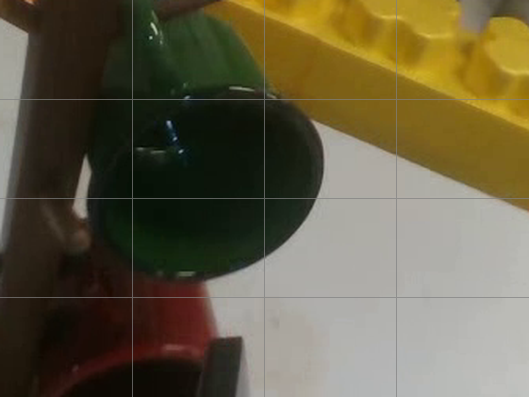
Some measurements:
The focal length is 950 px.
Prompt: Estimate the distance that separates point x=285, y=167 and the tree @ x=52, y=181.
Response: 90 mm

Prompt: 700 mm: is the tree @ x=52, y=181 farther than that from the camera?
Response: no

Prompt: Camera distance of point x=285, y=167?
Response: 375 mm

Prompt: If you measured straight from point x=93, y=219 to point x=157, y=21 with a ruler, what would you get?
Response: 75 mm

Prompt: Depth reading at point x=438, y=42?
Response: 1025 mm

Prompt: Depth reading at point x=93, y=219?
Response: 343 mm

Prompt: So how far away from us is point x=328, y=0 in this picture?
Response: 1076 mm

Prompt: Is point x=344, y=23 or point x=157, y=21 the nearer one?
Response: point x=157, y=21

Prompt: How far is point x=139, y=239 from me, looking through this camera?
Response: 369 mm

